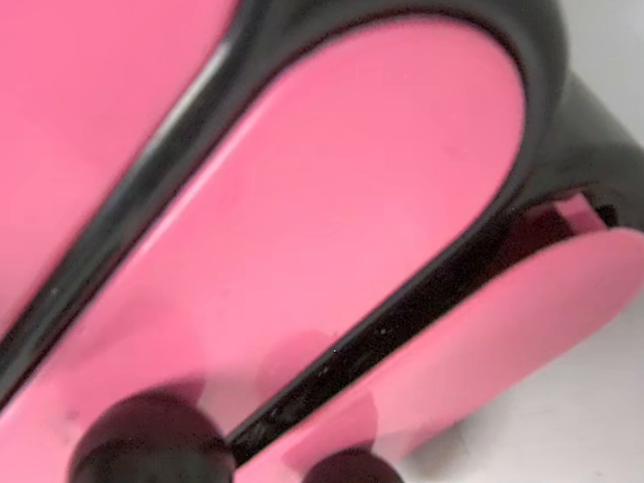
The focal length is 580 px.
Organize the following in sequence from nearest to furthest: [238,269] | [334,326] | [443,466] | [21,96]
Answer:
1. [21,96]
2. [238,269]
3. [334,326]
4. [443,466]

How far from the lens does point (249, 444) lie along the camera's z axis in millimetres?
121

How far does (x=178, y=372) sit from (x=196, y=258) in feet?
0.092

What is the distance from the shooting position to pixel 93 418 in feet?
0.316

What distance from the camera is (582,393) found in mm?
149

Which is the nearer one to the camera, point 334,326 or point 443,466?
point 334,326

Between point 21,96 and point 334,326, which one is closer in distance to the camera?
point 21,96

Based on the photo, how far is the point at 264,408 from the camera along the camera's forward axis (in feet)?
0.374

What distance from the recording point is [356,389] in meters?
0.117

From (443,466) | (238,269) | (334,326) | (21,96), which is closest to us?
(21,96)

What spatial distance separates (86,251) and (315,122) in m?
0.030

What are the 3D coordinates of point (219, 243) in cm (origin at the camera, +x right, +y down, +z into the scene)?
(-1.3, 0.0, 7.3)

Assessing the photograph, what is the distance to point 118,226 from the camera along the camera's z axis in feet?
0.214

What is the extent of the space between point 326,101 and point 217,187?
0.015m

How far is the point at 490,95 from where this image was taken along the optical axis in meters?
0.071

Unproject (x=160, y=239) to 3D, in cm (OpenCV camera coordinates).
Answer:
(-1.9, 0.0, 6.8)

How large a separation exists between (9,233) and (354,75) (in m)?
0.040

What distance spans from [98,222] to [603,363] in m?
0.131

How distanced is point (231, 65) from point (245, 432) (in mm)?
81

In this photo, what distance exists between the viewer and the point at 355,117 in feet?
0.216

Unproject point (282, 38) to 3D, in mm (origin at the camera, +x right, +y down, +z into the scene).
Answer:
(-4, -17, 56)

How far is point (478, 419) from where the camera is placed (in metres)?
0.165
